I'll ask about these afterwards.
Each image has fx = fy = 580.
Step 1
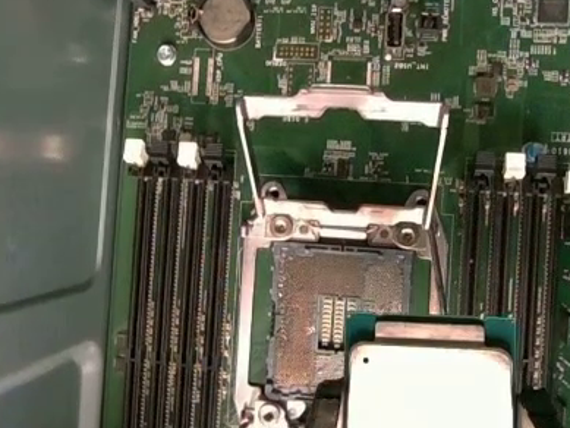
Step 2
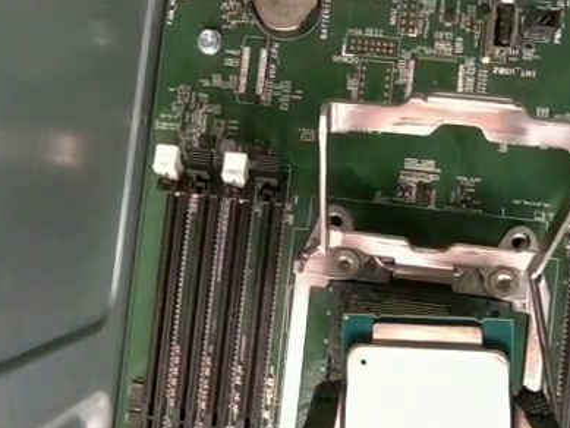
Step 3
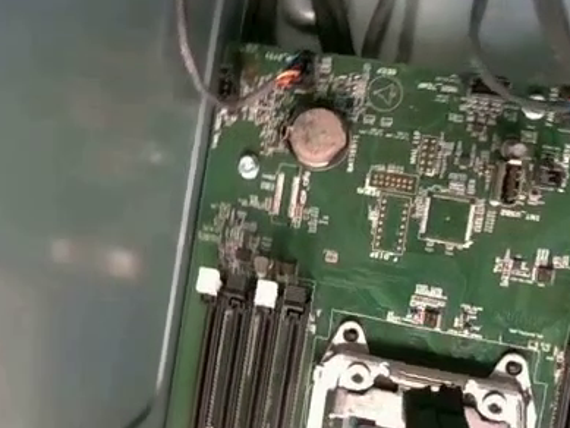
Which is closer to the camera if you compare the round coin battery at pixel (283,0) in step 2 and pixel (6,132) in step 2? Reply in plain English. Of the round coin battery at pixel (283,0) in step 2 and pixel (6,132) in step 2, the shallower in depth is pixel (6,132) in step 2.
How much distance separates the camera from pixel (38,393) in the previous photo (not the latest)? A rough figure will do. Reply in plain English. The distance between the camera and pixel (38,393) in the previous photo (not the latest) comes out to 15 cm.
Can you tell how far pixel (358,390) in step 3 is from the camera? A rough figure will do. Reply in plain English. The distance between the camera and pixel (358,390) in step 3 comes out to 20 cm.
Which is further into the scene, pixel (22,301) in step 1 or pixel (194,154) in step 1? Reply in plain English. Looking at pixel (22,301) in step 1 and pixel (194,154) in step 1, the one further back is pixel (194,154) in step 1.
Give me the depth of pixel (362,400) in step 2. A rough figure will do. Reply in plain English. Seen from the camera, pixel (362,400) in step 2 lies at a depth of 14 cm.
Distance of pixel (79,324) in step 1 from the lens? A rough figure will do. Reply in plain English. The distance between the camera and pixel (79,324) in step 1 comes out to 21 cm.
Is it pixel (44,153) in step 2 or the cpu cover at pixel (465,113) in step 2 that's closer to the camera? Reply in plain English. Between pixel (44,153) in step 2 and the cpu cover at pixel (465,113) in step 2, the one that comes first in depth is the cpu cover at pixel (465,113) in step 2.
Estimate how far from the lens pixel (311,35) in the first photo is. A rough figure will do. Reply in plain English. In camera coordinates, pixel (311,35) in the first photo has a depth of 22 cm.
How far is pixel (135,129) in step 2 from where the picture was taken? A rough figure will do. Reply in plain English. The picture puts pixel (135,129) in step 2 at a depth of 18 cm.
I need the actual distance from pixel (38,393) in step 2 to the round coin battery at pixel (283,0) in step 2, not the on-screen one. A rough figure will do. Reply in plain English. The straight-line distance between pixel (38,393) in step 2 and the round coin battery at pixel (283,0) in step 2 is 13 cm.
